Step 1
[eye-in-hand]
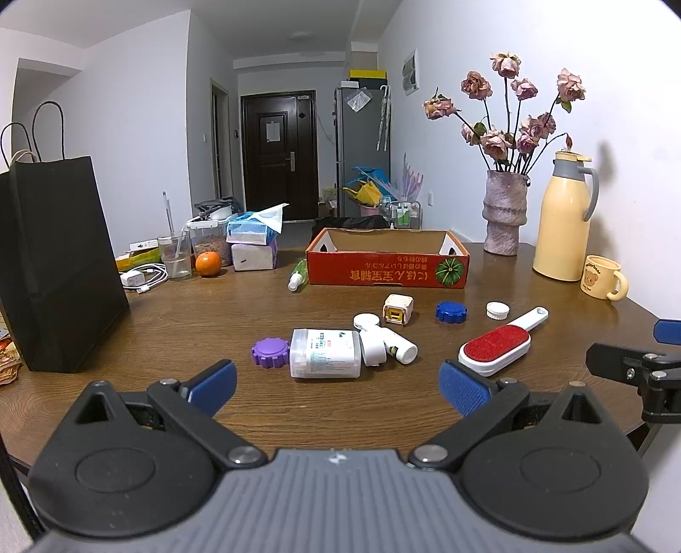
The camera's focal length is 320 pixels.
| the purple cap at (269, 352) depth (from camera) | 15.9 inches |
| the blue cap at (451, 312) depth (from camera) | 19.4 inches |
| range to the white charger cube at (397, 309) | 19.4 inches |
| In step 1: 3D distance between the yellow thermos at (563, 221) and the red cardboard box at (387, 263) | 17.6 inches |
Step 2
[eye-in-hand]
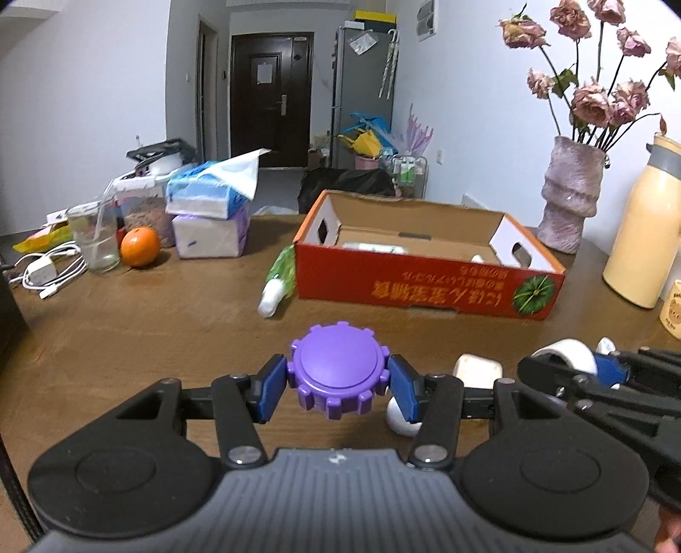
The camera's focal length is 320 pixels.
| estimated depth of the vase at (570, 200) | 19.6 inches |
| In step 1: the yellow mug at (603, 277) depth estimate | 20.7 inches |
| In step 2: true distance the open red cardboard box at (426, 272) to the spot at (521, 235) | 9.0 inches |
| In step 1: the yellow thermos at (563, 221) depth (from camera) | 23.7 inches |
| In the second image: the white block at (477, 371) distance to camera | 9.3 inches |
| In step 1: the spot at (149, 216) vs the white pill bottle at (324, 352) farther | the spot at (149, 216) |
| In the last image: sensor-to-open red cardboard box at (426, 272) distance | 13.1 inches |
